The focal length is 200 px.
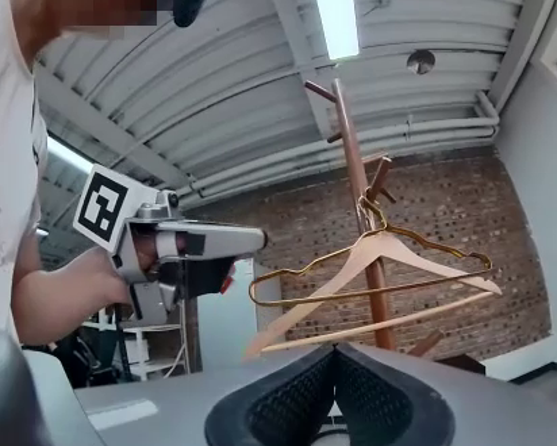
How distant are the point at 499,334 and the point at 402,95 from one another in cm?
246.6

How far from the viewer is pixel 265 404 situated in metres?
0.067

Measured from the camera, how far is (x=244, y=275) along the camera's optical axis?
147.9 centimetres

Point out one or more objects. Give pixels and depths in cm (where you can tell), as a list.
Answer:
- brown wooden coat stand (353, 160): 38.3 cm
- gold wire hanger (373, 289)
- pale wooden clothes hanger (392, 246)

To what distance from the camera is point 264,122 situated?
203.5cm

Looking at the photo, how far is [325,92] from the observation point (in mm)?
480

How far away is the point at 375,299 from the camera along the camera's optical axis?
280mm

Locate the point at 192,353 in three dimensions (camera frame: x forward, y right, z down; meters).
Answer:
(2.181, -1.100, 1.499)

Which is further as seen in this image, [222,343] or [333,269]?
[333,269]

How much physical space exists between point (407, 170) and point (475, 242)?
0.995 meters

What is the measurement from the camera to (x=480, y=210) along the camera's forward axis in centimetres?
133.7

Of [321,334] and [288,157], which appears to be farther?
[288,157]

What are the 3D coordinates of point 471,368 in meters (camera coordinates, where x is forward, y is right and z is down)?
(0.762, 1.237, 0.996)

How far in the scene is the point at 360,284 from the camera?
1648mm

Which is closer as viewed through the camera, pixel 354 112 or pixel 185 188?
pixel 354 112

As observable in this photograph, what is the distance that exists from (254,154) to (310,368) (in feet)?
8.469

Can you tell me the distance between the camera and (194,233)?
0.625ft

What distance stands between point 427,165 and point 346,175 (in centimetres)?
88.3
